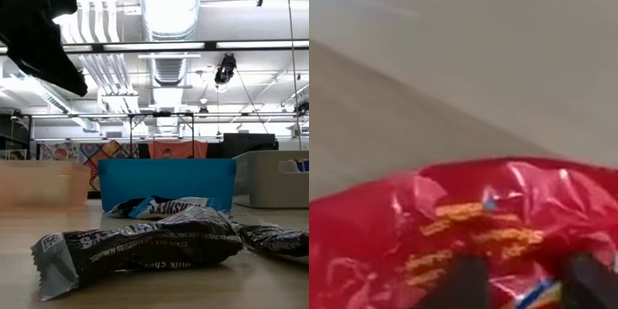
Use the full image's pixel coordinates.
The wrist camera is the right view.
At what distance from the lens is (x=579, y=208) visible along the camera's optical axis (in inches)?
4.07

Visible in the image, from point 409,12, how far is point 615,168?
0.048 meters

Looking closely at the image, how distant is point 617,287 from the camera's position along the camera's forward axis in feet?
0.283

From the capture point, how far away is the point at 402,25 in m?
0.098

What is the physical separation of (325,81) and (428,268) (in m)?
0.038

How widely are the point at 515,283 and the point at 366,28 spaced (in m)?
0.052

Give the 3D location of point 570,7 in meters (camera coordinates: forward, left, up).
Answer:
(0.097, -0.018, 0.025)

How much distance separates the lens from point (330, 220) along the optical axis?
10.3 cm

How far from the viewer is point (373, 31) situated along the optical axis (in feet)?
0.325

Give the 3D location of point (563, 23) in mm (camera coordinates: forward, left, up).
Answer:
(98, -17, 22)

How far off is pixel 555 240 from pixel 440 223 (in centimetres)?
2.1

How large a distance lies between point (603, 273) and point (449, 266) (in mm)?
27

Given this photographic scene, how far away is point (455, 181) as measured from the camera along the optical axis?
3.96 inches

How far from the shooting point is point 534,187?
101mm

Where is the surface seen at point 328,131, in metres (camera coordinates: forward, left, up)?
(0.106, 0.025, 0.004)

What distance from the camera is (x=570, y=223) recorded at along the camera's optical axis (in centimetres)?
10.2

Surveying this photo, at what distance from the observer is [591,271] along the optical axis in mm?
94
